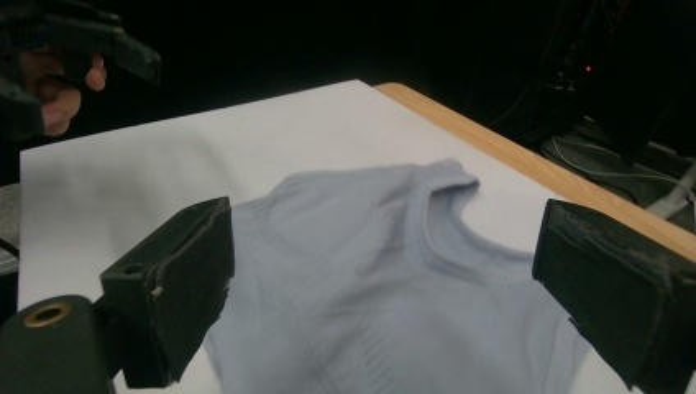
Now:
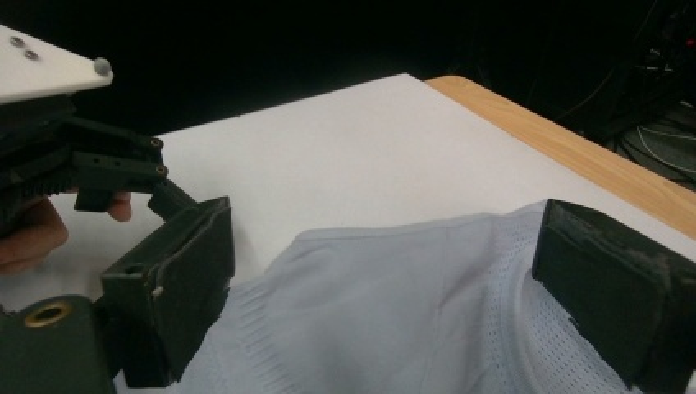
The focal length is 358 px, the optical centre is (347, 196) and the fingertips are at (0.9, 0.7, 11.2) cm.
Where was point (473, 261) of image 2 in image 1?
[398, 187]
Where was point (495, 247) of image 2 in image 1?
[413, 180]
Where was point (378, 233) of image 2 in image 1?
[340, 173]
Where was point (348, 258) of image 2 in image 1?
[322, 187]
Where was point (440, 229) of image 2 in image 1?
[379, 170]
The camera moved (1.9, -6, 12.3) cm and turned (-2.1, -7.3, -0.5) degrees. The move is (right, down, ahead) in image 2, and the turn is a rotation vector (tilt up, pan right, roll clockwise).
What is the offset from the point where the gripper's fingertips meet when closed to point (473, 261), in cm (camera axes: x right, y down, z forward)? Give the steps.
Same point in image 1: (398, 187)
Lens distortion: small
Without the rotation = (398, 187) rotated by (2.1, 7.3, 0.5) degrees = (446, 174)
Disparity in y = 174 - 261 = -87 px
Pixels from centre = 174 - 196 = -22 px
Depth = (focal length * move down - pixels from centre * move ahead) / disparity = (358 * (-6) - (-22) * 12.3) / (-87) = (-2148 - (-270.6)) / (-87) = -1877.4 / (-87) = 21.6 cm
Right of the camera = (x - centre x) * depth / focal length = (473 - 347) * 21.6 / 358 = 7.6 cm
Down from the camera = (y - centre y) * depth / focal length = (261 - 196) * 21.6 / 358 = 3.9 cm
From the fingertips = (right, down, depth) - fingertips = (7.6, 3.9, 21.6) - (0.9, 0.7, 11.2) = (6.7, 3.2, 10.4) cm
Between the fingers? no
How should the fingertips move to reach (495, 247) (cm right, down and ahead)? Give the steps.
Same point in image 1: (413, 180)
Lens distortion: small
Without the rotation = (413, 180) rotated by (2.1, 7.3, 0.5) degrees = (462, 167)
Disparity in y = 167 - 247 = -80 px
Pixels from centre = 167 - 196 = -29 px
Depth = (focal length * move down - pixels from centre * move ahead) / disparity = (358 * (-6) - (-29) * 12.3) / (-80) = (-2148 - (-356.7)) / (-80) = -1791.3 / (-80) = 22.4 cm
Right of the camera = (x - centre x) * depth / focal length = (495 - 347) * 22.4 / 358 = 9.3 cm
Down from the camera = (y - centre y) * depth / focal length = (247 - 196) * 22.4 / 358 = 3.2 cm
From the fingertips = (right, down, depth) - fingertips = (9.3, 3.2, 22.4) - (0.9, 0.7, 11.2) = (8.4, 2.5, 11.2) cm
Between the fingers? no
